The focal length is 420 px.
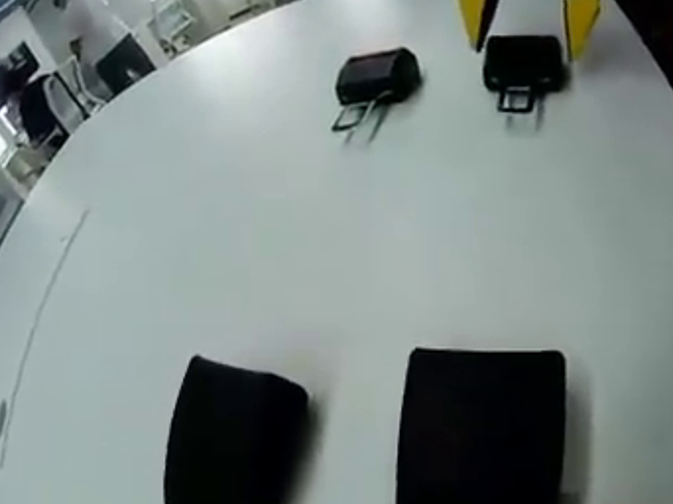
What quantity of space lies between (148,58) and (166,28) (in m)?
0.90

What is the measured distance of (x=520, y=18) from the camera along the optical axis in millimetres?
302

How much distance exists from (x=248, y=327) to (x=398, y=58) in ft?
0.65

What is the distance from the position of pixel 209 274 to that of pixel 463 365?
17.2 centimetres

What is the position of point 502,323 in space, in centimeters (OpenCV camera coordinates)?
(6.3, 2.7, 14.9)

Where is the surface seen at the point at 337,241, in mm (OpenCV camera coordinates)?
(0, -5, 211)

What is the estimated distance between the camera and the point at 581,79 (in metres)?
0.22

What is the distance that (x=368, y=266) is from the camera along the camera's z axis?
19.3 centimetres

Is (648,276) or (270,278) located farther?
(270,278)

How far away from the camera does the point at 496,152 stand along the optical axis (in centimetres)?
20.5

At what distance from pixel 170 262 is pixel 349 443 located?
18.3cm

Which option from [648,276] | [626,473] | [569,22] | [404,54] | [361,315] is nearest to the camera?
[626,473]

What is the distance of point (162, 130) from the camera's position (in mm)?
444

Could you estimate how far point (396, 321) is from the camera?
169 millimetres

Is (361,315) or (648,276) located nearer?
(648,276)

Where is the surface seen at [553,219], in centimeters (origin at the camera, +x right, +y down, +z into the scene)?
(9.5, -1.7, 16.7)

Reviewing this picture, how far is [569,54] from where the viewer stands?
21.7cm

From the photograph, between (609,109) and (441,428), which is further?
(609,109)

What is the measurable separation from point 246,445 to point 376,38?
1.171 feet

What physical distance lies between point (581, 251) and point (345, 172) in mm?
140

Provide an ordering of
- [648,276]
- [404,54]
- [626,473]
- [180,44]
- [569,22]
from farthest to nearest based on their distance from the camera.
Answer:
[180,44]
[404,54]
[569,22]
[648,276]
[626,473]

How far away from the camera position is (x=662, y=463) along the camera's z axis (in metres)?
0.09

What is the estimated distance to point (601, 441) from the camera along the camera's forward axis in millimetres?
107
